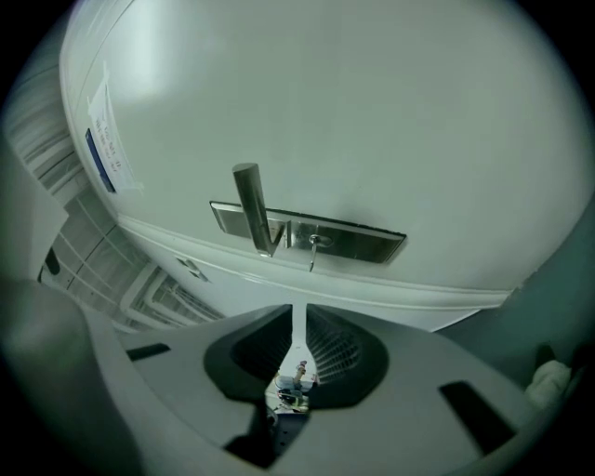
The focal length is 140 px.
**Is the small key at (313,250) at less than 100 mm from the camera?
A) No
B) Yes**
A)

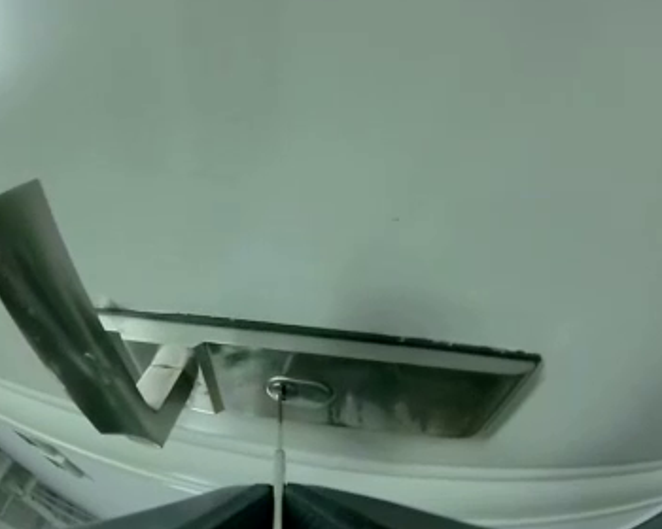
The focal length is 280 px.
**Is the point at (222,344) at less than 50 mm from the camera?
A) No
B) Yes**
A)

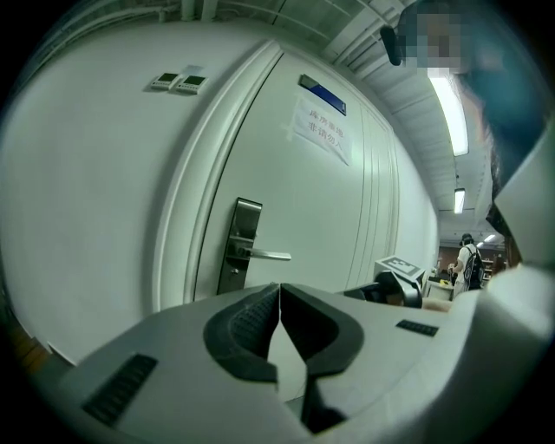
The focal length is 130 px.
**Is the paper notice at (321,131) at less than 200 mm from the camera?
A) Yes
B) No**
B)

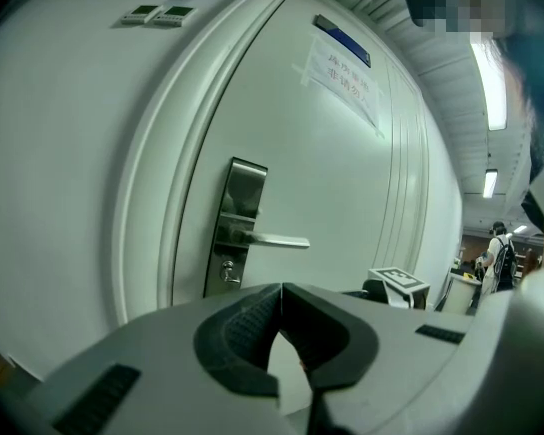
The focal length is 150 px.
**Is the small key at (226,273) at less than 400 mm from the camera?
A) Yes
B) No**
A)

